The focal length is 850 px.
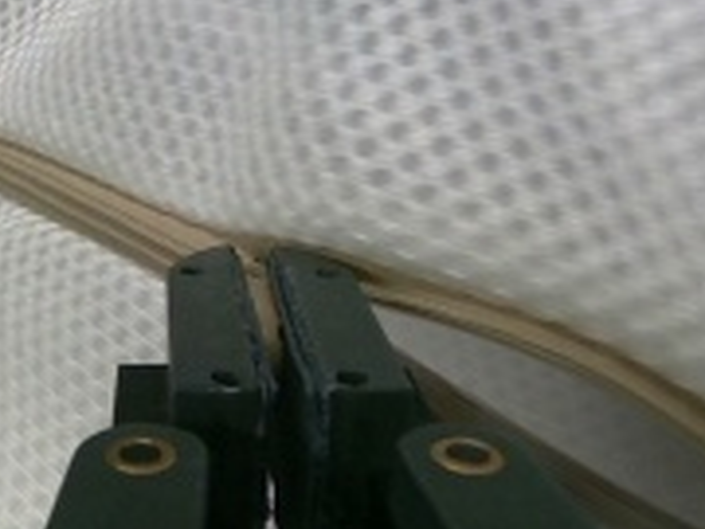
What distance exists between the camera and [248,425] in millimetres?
75

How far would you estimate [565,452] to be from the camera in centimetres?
10.2

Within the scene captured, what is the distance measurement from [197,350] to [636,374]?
0.046 meters

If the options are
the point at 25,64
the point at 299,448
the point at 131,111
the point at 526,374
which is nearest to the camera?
the point at 299,448

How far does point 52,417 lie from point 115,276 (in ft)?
0.081

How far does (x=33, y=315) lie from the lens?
13.6 centimetres

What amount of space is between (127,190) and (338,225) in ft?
0.143

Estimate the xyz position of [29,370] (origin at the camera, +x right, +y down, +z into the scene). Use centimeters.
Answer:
(-5.3, 1.8, 13.4)

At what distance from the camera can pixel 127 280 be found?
0.124 meters

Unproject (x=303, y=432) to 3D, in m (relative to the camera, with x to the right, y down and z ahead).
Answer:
(-0.005, 0.015, 0.077)

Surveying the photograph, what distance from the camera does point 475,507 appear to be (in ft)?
0.211

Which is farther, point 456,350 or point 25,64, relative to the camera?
point 25,64

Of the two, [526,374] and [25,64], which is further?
[25,64]

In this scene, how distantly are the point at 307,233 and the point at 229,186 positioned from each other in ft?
0.046

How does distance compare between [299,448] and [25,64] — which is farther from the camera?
[25,64]

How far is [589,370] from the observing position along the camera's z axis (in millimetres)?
96

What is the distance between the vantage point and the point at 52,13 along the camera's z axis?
0.155 metres

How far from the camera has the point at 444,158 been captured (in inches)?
3.80

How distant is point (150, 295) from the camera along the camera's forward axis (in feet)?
0.393

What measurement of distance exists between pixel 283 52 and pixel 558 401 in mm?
51

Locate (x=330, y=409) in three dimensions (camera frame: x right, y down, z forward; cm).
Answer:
(-0.2, 1.2, 7.3)

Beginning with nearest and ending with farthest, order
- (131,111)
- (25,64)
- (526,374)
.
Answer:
(526,374) < (131,111) < (25,64)

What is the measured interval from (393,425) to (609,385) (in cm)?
3.2
